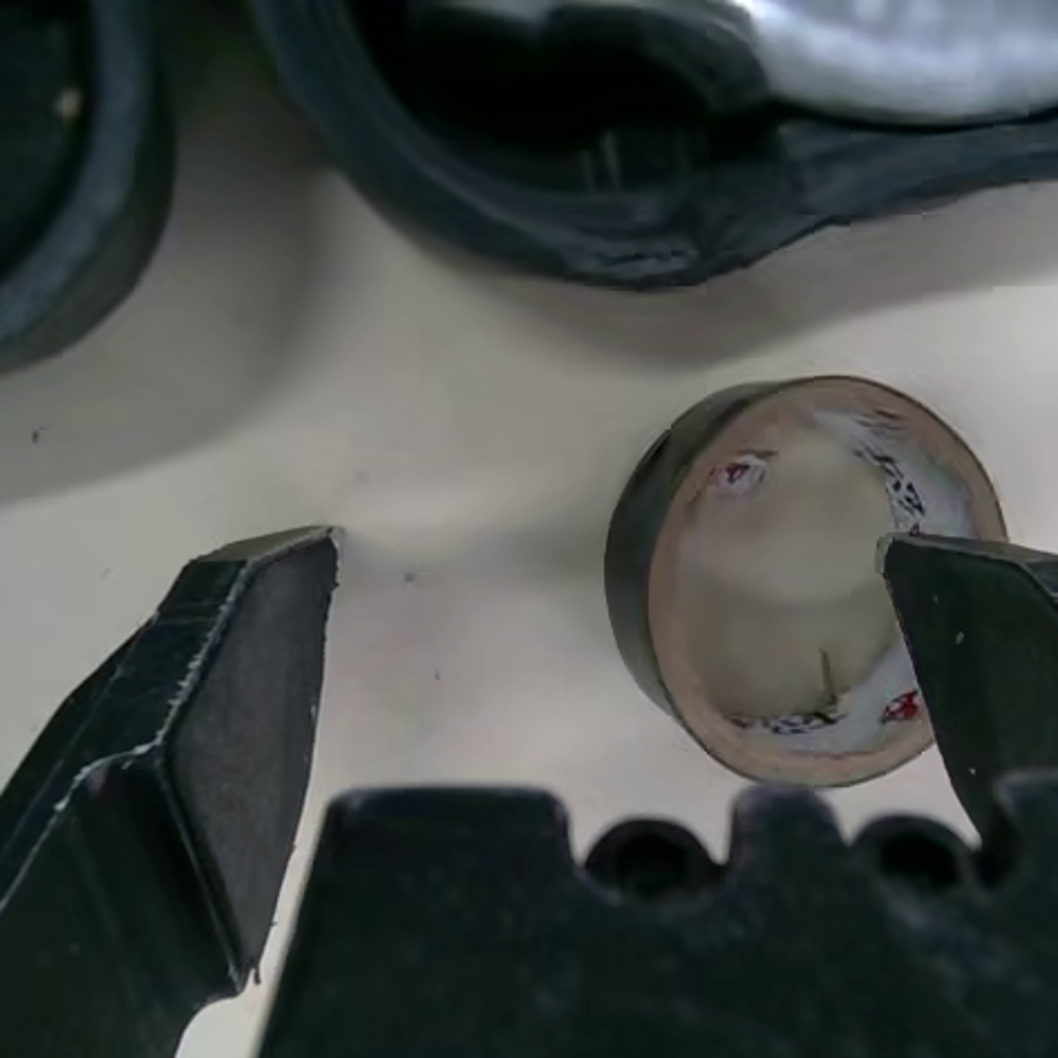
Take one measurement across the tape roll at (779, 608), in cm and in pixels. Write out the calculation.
Real size ≈ 5.1 cm
Endpoints: (725, 762), (861, 379)
Size in pixels = sqrt((861 - 725)^2 + (762 - 379)^2) = 406 px
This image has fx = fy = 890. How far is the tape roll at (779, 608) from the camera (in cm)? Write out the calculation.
Distance = focal length * real size / size in pixels = 890 * 5.1 / 406 = 11.2 cm
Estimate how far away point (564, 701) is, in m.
0.12
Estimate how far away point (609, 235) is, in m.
0.09
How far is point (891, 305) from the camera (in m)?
0.12
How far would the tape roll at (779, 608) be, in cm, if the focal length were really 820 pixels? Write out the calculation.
Distance = focal length * real size / size in pixels = 820 * 5.1 / 406 = 10.3 cm
